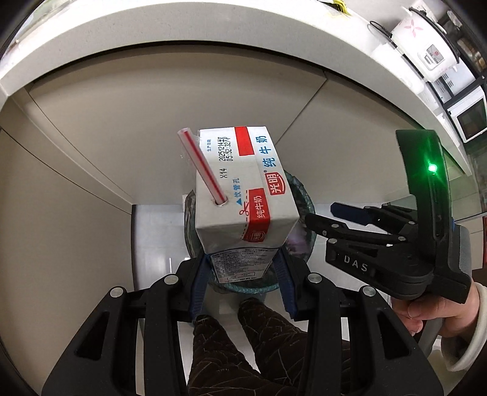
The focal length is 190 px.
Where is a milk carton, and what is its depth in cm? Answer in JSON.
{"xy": [243, 189], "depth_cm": 7.9}
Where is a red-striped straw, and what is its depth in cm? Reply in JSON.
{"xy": [202, 166], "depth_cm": 6.7}
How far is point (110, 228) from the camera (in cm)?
49.2
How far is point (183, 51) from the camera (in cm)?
13.0
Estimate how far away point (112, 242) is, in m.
0.500
